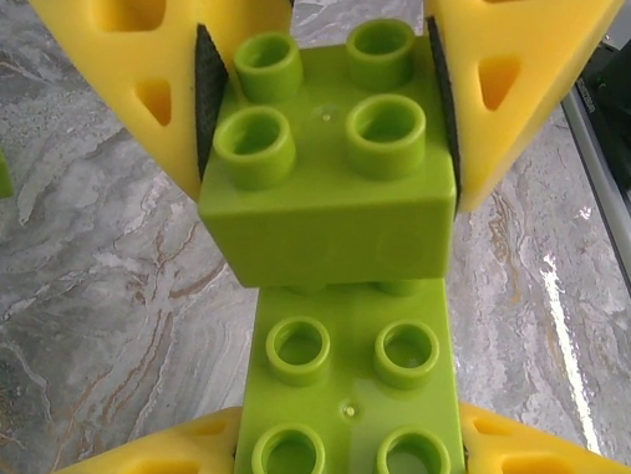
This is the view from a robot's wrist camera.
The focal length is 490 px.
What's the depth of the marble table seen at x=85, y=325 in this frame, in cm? About 17.0 cm
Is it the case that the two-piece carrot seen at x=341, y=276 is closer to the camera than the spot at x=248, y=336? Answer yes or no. Yes
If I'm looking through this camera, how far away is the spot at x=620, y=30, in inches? About 19.6 in
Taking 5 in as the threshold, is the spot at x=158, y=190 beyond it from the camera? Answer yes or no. Yes
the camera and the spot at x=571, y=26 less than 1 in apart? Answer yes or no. No
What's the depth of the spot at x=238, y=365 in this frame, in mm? About 177 mm
